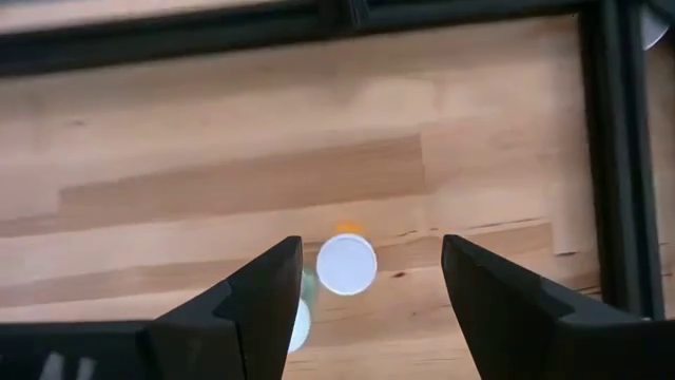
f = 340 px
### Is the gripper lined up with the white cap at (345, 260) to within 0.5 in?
no

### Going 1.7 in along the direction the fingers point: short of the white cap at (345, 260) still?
no

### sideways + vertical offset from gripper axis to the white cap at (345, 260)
left 0.4 in and down 1.0 in

